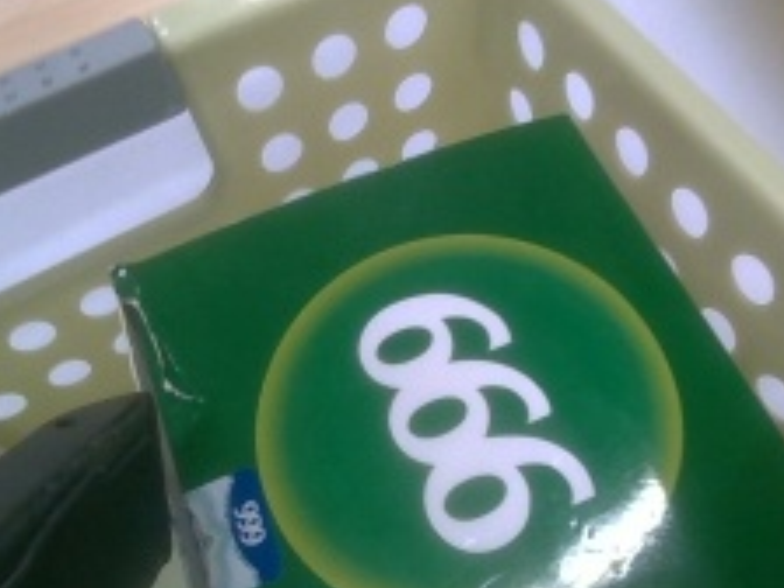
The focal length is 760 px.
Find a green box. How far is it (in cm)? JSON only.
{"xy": [523, 551], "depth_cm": 8.7}
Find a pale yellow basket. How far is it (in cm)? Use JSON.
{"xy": [358, 57], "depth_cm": 14.2}
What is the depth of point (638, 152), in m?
0.13
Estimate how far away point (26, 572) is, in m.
0.06
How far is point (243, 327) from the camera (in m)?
0.10
